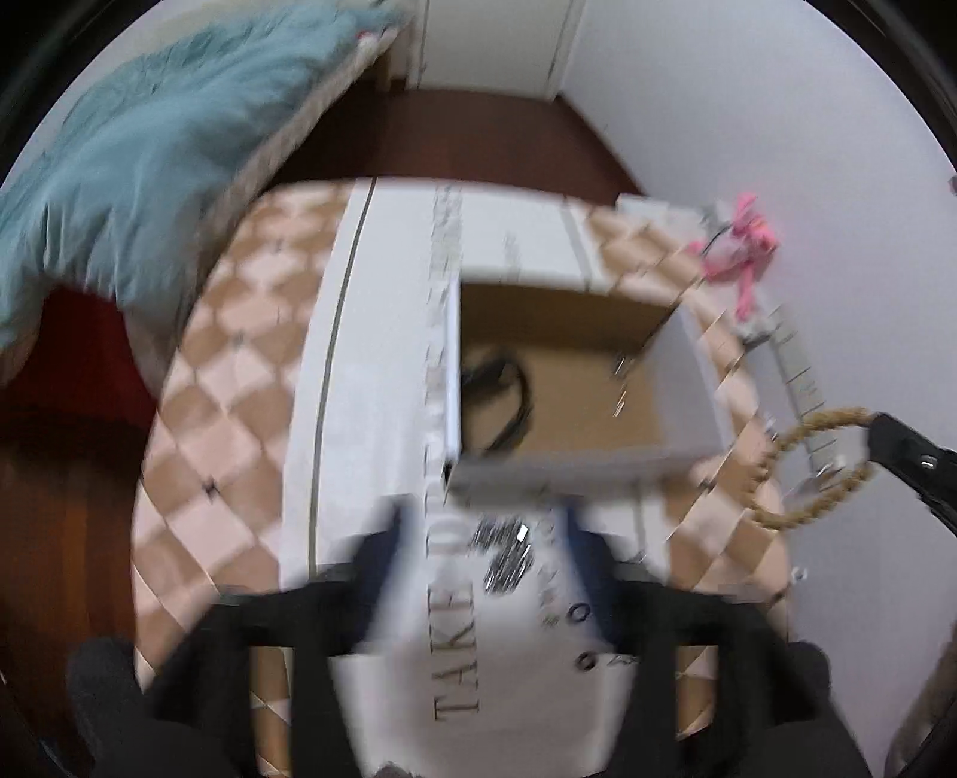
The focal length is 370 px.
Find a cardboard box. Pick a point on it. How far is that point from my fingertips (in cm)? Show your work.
Where the fingertips would meet: pixel (480, 503), depth ≈ 13.1 cm
Cardboard box: pixel (566, 336), depth ≈ 28.3 cm
Forward = object depth - fingertip depth = 28.3 - 13.1 = 15.2 cm
Right of the fingertips ≈ 6.8 cm
Down from the fingertips ≈ -9.1 cm
Straight-line distance = sqrt(forward^2 + right^2 + down^2) = sqrt(15.2^2 + 6.8^2 + (-9.1)^2) = 19.0 cm
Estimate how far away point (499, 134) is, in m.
1.341
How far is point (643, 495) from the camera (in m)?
0.251
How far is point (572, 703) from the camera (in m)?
0.181
